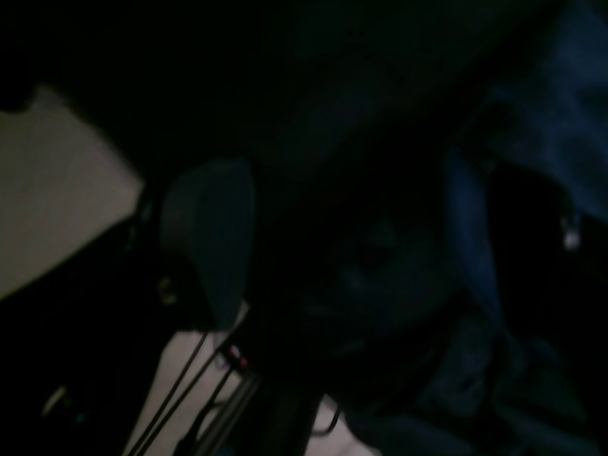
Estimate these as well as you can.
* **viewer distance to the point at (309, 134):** 19.8 centimeters.
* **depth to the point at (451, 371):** 18.5 centimeters.
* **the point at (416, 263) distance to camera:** 18.4 centimeters.
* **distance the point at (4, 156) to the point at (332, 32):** 118.9 centimeters.
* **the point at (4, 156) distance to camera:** 111.0 centimeters.
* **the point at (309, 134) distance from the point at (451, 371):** 13.5 centimeters.
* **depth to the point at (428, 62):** 18.2 centimeters.
